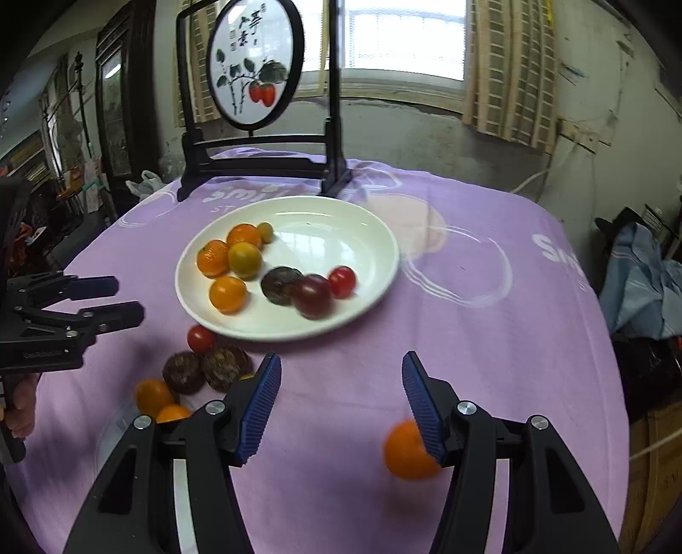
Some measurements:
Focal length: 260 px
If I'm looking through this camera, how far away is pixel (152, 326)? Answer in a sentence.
It's roughly 24.1 centimeters from the lens.
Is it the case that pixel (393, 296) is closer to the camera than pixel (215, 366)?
nope
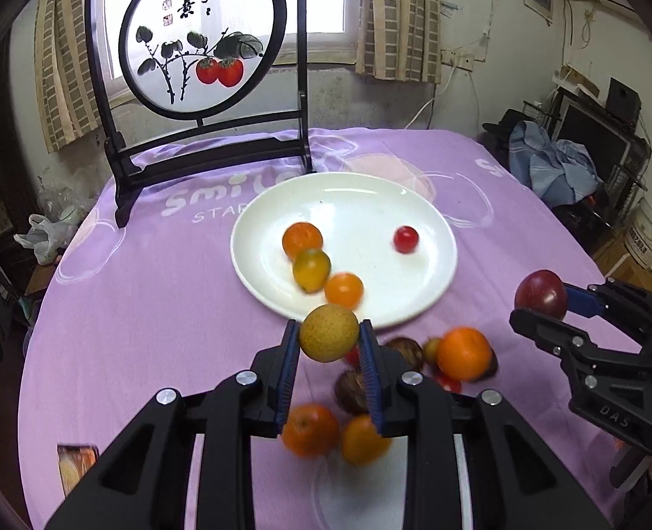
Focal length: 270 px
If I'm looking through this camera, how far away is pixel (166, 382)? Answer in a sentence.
It's roughly 19.8 centimeters from the lens.
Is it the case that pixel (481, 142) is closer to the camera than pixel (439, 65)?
nope
